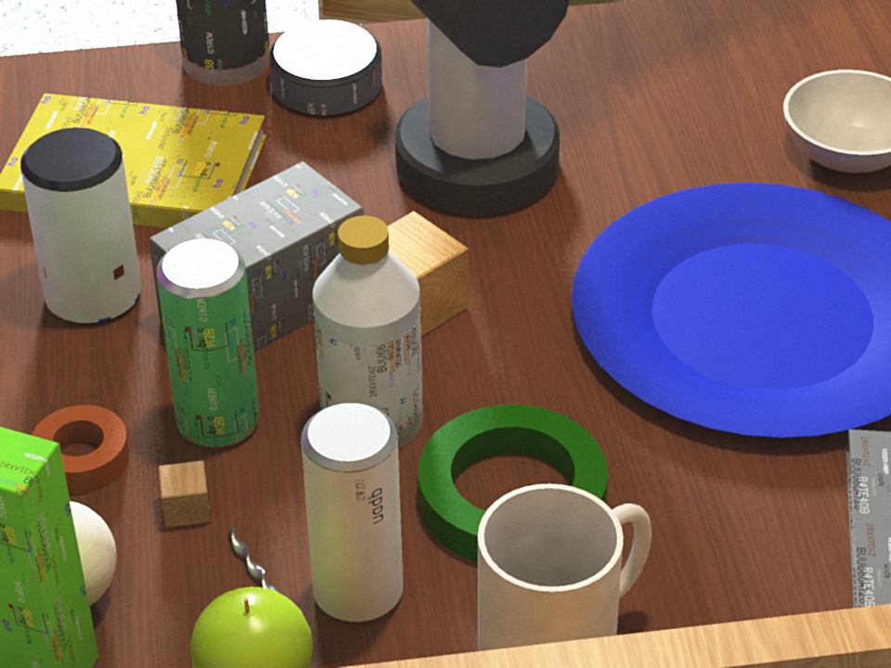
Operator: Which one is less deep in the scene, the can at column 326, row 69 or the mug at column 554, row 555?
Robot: the mug
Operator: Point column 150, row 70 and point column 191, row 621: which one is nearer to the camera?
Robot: point column 191, row 621
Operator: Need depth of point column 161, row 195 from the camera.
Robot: about 1.53 metres
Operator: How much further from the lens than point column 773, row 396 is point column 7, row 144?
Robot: about 0.22 metres
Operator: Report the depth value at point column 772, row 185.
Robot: about 1.53 metres
